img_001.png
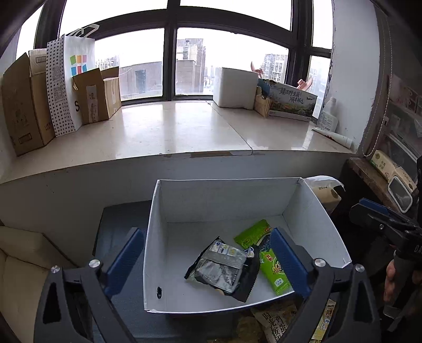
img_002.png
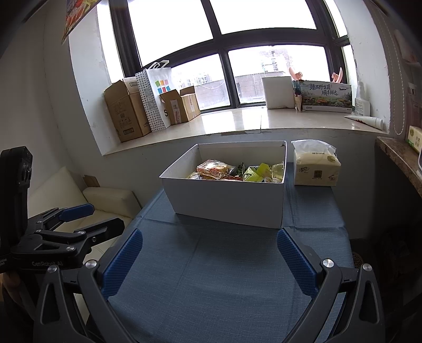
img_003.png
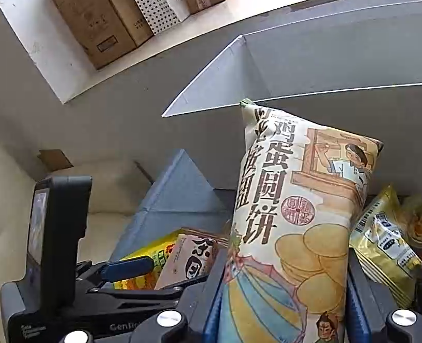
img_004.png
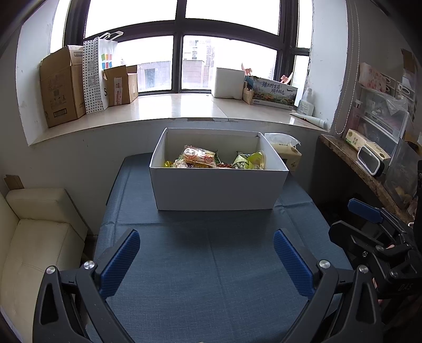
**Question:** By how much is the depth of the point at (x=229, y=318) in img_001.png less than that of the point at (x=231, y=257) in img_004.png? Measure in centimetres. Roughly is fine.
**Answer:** 9 centimeters

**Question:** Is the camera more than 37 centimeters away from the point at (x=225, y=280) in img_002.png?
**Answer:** no

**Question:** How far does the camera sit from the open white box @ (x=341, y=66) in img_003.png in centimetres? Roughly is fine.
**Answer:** approx. 40 centimeters

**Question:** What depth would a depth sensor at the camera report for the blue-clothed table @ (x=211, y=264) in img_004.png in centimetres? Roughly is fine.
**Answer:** approx. 28 centimeters

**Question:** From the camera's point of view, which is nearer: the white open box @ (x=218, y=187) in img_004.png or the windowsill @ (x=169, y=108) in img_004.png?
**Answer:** the white open box

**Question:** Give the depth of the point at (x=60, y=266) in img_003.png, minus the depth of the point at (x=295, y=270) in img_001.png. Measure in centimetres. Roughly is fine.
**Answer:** 10 centimeters

